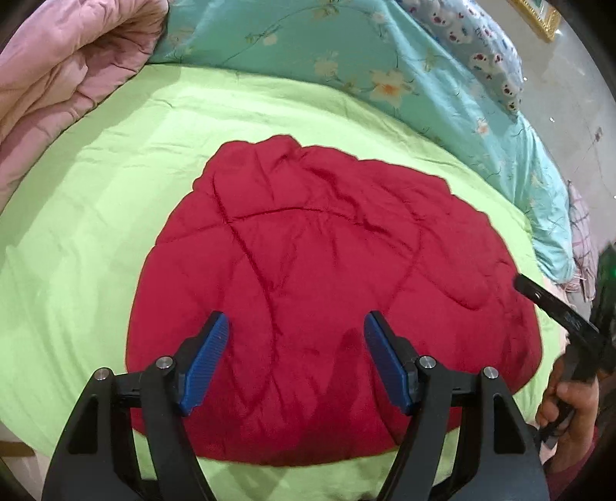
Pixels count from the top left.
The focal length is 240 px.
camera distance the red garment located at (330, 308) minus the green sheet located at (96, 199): -7.5 cm
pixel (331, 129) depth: 41.8 cm
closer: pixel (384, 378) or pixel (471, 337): Pixel (384, 378)
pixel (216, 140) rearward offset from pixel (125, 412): 25.6 cm
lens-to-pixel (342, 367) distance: 11.6 cm
